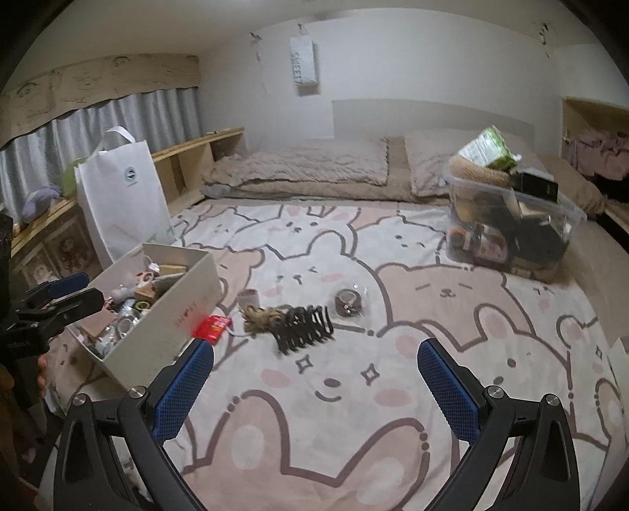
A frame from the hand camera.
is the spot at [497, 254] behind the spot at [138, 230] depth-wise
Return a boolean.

false

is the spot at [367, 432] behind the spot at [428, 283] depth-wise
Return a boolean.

false

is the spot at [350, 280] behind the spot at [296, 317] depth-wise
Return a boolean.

true

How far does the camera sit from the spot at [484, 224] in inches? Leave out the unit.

17.6

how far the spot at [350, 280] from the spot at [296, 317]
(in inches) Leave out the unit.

7.1

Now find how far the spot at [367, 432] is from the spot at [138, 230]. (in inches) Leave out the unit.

28.6

